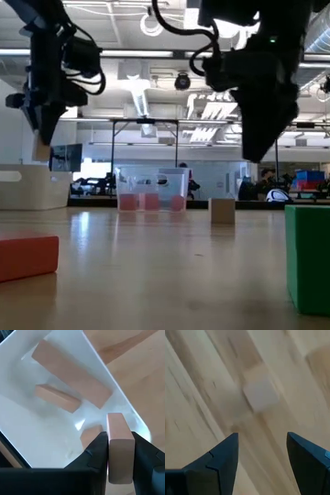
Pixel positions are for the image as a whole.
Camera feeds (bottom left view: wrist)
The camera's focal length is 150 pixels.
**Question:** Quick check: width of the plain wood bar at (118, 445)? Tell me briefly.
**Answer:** It measures about 1.4cm.

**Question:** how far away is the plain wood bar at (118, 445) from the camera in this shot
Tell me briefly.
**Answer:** 8.0cm.

